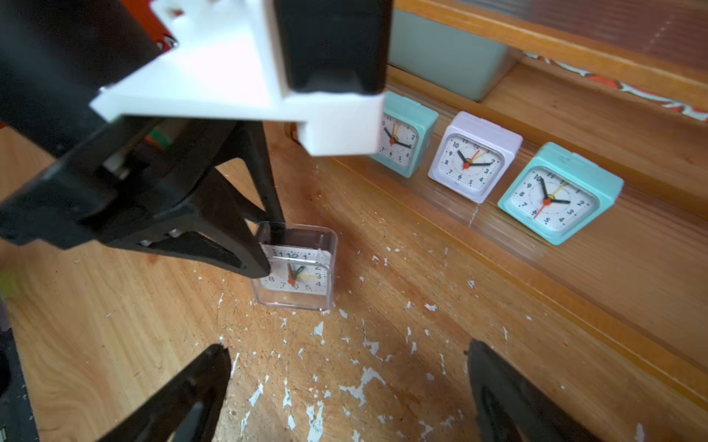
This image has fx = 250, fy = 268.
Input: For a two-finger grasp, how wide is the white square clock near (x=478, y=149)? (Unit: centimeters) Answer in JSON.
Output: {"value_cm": 6.0}
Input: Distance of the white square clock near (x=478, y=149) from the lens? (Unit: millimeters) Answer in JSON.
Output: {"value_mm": 220}
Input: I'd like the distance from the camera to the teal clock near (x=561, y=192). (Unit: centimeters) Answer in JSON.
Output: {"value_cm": 20.4}
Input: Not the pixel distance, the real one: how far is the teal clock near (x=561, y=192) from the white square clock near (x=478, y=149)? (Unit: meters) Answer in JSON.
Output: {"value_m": 0.073}
